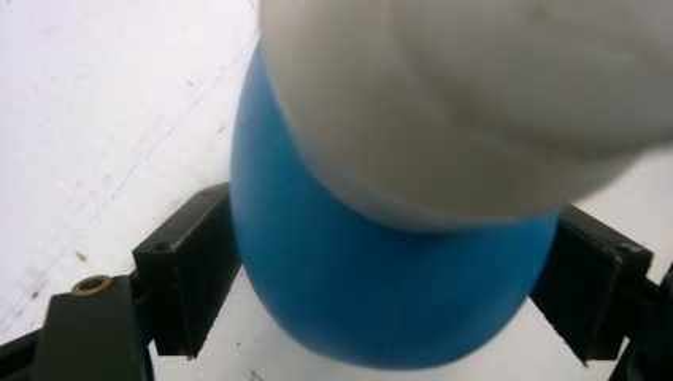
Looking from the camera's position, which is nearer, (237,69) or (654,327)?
(654,327)

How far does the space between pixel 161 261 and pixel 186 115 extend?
0.179 meters

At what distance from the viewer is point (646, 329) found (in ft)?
0.212

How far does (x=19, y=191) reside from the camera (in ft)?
0.688

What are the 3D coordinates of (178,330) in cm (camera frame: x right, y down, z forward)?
(-3.4, 3.0, 7.3)

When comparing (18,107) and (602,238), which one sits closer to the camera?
(602,238)

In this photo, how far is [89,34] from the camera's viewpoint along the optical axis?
0.232 m

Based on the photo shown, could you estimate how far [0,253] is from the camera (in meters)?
0.202

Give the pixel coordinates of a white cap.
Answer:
(453, 116)

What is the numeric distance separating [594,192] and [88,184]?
1.049 feet

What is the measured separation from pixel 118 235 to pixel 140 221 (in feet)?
0.050

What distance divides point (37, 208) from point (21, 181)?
0.068ft

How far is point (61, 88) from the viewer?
224mm

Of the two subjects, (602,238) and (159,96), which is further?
(159,96)

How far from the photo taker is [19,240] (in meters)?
0.204

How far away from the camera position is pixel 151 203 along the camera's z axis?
0.211 metres

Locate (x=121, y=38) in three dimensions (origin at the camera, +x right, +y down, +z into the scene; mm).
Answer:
(-146, -103, 232)

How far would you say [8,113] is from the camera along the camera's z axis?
21.9 centimetres
